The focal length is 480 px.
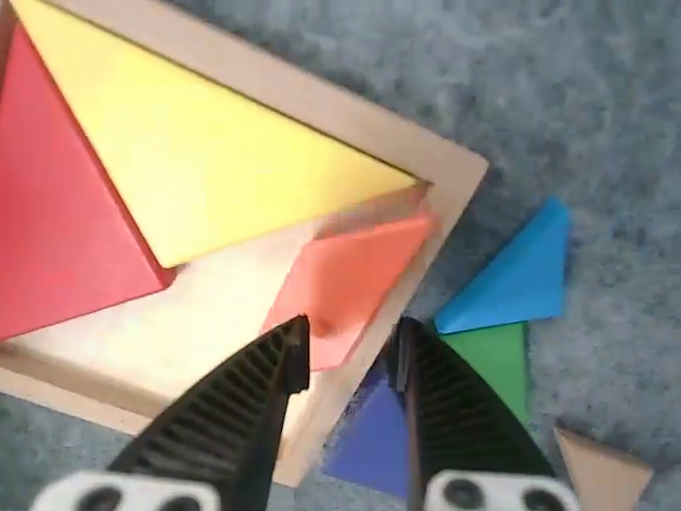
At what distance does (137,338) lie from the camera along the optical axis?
0.479ft

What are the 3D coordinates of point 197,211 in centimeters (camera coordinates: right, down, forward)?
(-3.4, -0.9, 11.9)

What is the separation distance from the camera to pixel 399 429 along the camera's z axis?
148 millimetres

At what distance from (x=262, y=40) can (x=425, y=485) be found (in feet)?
0.322

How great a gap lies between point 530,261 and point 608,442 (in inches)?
3.17

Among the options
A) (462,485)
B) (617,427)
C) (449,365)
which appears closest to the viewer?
(462,485)

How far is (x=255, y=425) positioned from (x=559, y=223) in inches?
3.36

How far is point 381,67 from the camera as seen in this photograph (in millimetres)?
114

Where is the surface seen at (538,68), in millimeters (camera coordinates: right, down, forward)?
(48, -42, 113)

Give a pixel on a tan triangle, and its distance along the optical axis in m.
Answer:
(601,468), 0.149 m

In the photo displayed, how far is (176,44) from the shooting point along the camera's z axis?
0.347ft

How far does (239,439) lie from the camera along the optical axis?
0.084 meters

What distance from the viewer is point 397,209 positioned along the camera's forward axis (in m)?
0.123

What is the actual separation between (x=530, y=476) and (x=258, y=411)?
0.156 ft

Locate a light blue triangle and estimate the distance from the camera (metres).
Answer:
(516,277), 0.126 metres

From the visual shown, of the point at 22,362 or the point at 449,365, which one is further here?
the point at 22,362

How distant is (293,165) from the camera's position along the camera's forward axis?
0.373 feet

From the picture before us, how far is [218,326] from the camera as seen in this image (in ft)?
0.466

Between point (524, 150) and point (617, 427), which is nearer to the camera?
point (524, 150)
